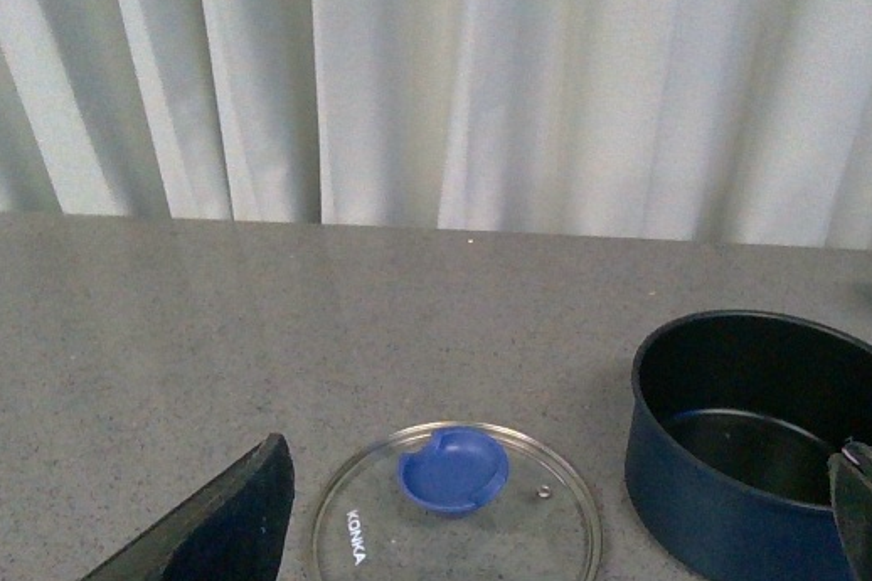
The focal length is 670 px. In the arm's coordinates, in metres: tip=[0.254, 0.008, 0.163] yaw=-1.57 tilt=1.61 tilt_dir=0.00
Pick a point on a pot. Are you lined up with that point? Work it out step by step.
Pot: at (788, 448)
Spot straight below the gripper: below the image
Offset right in the image ≈ 0.195 m
Offset up in the image ≈ 0.273 m
Image right, in the arm's axes = (cos(yaw), sin(yaw)) = (cos(-1.57), sin(-1.57)) = (0.001, -1.000)
Image up, in the arm's axes = (-sin(yaw), cos(yaw)) = (1.000, 0.001)
Move = offset right × image right + offset up × image up = 0.195 × (0.001, -1.000) + 0.273 × (1.000, 0.001) = (0.273, -0.195) m
Goal = tip + move = (0.254, 0.008) + (0.273, -0.195) = (0.527, -0.187) m
Distance to move = √(0.273² + (-0.195)²) = 0.335 m
Lined up (within 0.02 m)? 0.335 ≥ 0.02, so no
